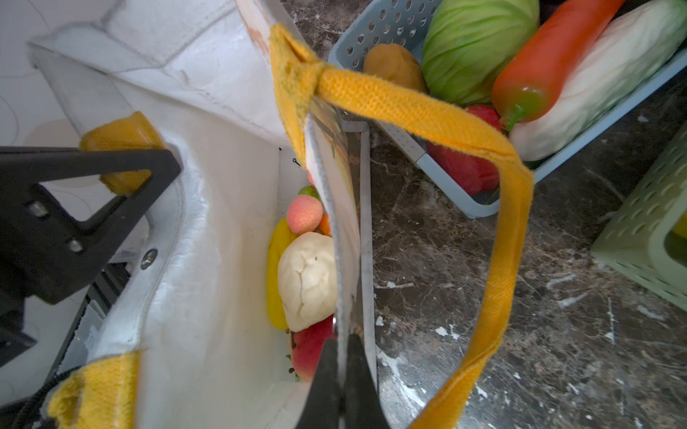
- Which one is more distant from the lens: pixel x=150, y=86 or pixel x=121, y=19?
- Pixel x=150, y=86
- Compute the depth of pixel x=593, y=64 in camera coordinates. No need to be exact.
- Approx. 17 centimetres
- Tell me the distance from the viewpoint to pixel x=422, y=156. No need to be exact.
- Approx. 19 centimetres
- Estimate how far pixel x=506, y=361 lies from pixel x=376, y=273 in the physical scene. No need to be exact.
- Approx. 14 centimetres
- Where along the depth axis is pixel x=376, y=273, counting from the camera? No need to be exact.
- Approx. 27 centimetres
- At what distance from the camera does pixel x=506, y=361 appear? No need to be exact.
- Approx. 22 centimetres
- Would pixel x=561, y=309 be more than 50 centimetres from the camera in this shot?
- No
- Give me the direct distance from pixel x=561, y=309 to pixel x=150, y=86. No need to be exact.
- Approx. 36 centimetres
